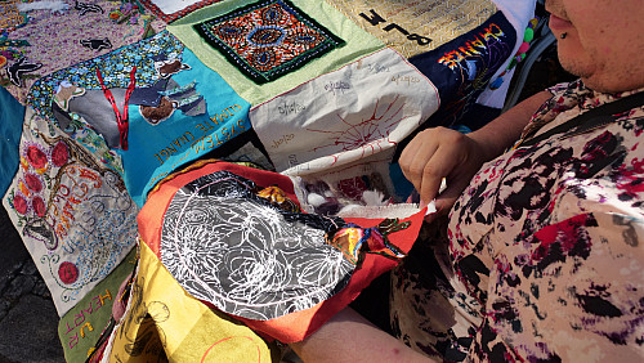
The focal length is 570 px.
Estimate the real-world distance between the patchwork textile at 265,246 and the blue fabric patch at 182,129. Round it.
9 inches.

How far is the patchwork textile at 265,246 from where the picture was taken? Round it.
25 inches.

